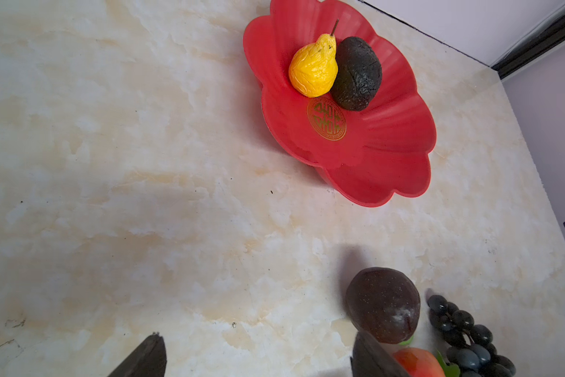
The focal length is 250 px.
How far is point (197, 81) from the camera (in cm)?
25.2
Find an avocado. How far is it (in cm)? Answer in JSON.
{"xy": [358, 79], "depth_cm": 28.5}
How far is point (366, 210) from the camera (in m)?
0.294
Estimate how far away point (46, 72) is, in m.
0.198
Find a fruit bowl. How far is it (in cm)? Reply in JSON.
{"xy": [368, 148], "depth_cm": 31.9}
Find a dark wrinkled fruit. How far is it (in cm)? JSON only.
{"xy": [382, 299], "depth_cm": 20.4}
